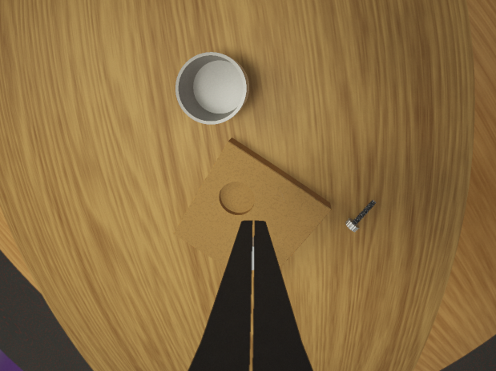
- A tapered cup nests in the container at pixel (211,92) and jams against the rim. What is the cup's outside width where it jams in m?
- 0.036 meters
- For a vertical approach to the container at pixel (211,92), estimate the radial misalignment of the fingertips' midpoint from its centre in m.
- 0.060 meters
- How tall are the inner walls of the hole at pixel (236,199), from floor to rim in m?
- 0.004 meters
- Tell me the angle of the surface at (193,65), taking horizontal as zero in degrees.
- 85 degrees
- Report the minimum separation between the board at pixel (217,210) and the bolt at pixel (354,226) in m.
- 0.016 meters
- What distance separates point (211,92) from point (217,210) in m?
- 0.075 meters
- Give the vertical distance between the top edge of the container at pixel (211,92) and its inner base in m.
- 0.019 meters
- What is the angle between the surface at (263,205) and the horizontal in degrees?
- 0 degrees
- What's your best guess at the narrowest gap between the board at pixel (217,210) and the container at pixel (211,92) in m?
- 0.013 meters
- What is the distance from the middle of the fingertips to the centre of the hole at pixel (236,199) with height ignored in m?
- 0.025 meters
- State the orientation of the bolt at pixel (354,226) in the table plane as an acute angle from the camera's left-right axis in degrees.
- 56 degrees
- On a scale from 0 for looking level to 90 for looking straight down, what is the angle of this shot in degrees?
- 67 degrees
